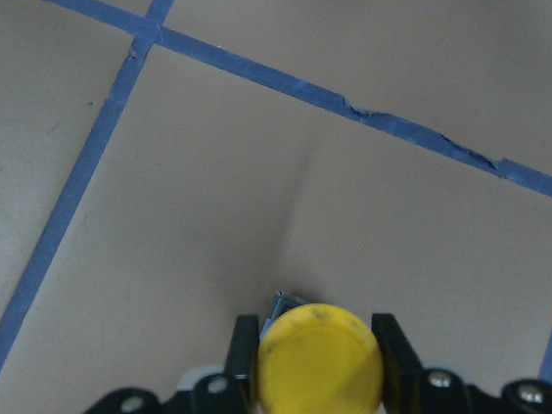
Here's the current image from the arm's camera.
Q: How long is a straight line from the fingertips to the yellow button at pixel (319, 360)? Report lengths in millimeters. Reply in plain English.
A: 25 mm from the fingertips.
